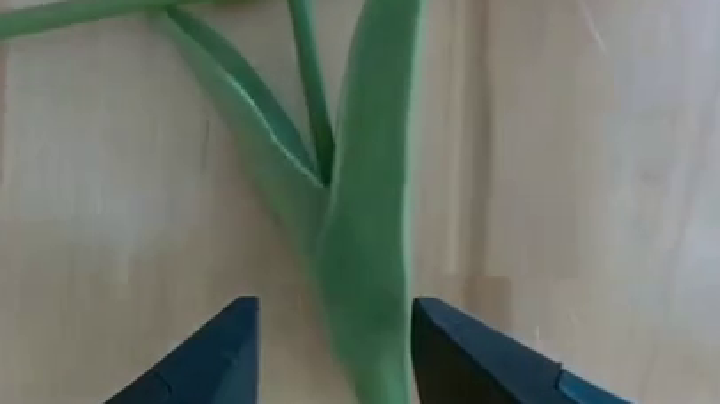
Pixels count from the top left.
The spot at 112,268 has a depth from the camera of 11.3 cm.
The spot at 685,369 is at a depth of 14.0 cm.
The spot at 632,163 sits 13.6 cm from the camera.
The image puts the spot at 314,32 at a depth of 11.7 cm.
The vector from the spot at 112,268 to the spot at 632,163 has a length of 11.5 cm.
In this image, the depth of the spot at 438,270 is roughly 12.7 cm.
